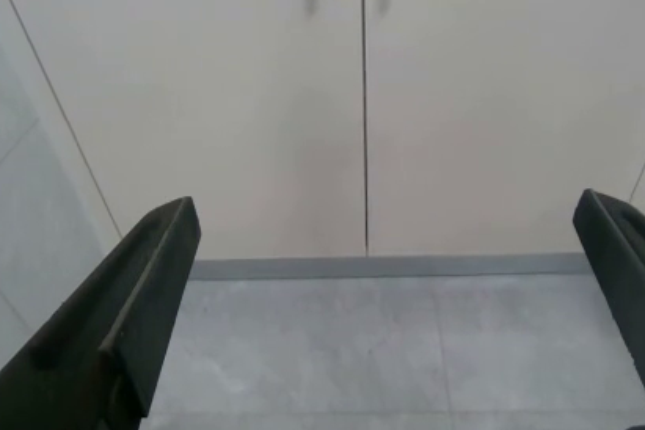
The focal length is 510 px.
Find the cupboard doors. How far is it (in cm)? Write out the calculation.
Pixel: (228, 102)
Opposite edges: (61, 102), (361, 102)
Size in pixels = 361 - 61 = 300 px
Actual size: about 40.0 cm
Distance from the camera = focal length * actual size / size in pixels = 510 * 40.0 / 300 = 68.0 cm
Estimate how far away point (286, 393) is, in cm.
85.7
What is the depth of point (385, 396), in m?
0.847
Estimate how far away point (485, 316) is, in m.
0.949
